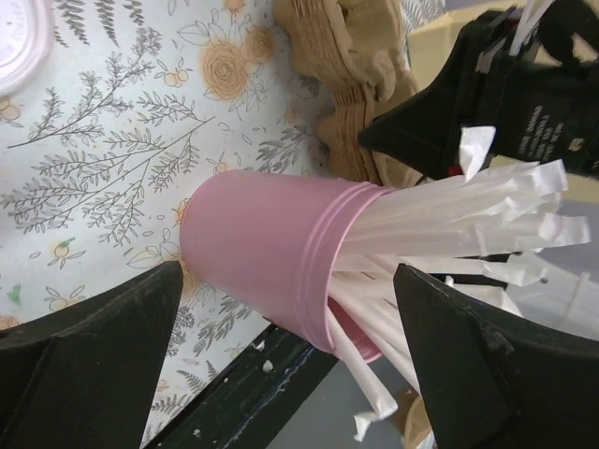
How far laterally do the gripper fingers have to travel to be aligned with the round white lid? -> left 14.2 cm
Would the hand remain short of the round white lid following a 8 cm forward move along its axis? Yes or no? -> yes
